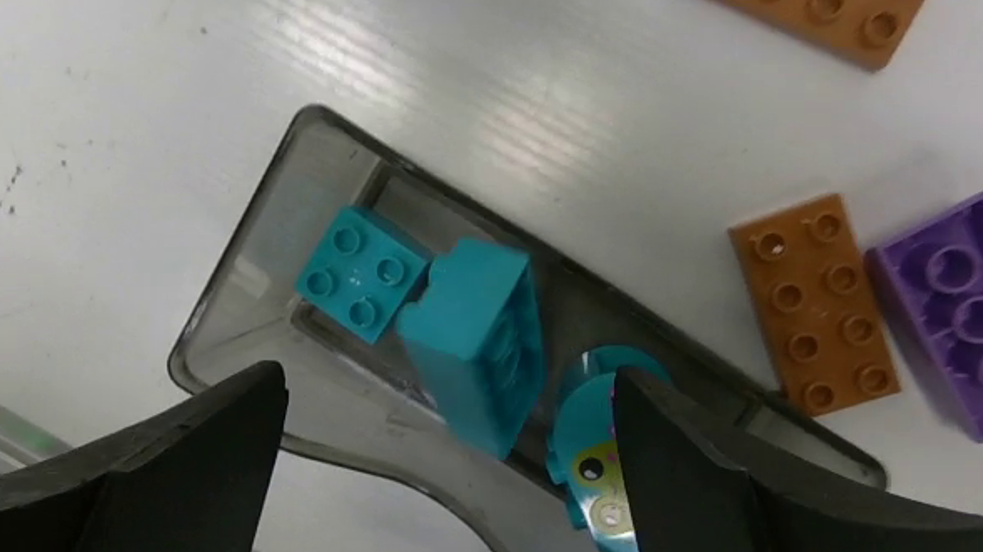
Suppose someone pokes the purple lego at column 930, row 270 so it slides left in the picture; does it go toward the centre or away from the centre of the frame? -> toward the centre
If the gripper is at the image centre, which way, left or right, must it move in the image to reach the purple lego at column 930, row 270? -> right
